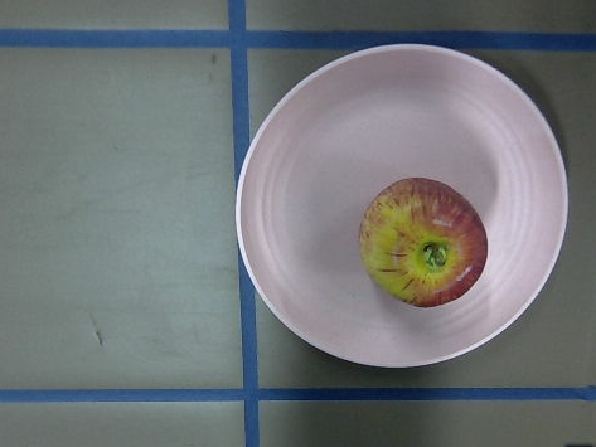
Find the distance between point (182, 251) and point (124, 316).
Options: 2.6cm | 5.6cm
5.6cm
please estimate depth for point (324, 110)
Options: 15.4cm | 7.6cm | 31.3cm
31.3cm
Find the distance between point (413, 179) and the camera.
Options: 15.1cm | 32.0cm
32.0cm
What's the distance to point (124, 316) from the camera position?
Options: 70.5cm | 138.7cm | 35.9cm | 18.2cm
35.9cm
distance camera point (451, 354)
Options: 16.7cm | 33.2cm | 66.2cm | 132.0cm
33.2cm
Guess how far point (572, 394) is from the lens.
Options: 35.8cm | 19.1cm
35.8cm
depth of point (182, 251)
Options: 71.3cm | 34.8cm
34.8cm
Between point (572, 394) and point (451, 354), how far is it?
Options: 17.5cm | 9.6cm
9.6cm
